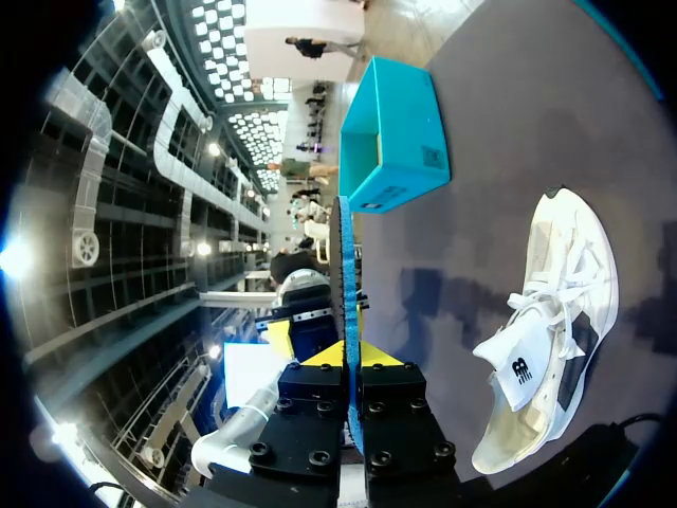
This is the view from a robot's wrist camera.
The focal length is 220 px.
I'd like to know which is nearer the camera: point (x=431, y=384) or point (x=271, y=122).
I'd say point (x=431, y=384).
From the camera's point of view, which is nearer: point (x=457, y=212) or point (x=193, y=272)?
I'd say point (x=457, y=212).
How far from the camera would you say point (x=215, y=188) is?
I'd say 568 centimetres.
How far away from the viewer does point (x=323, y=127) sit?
About 618 centimetres.
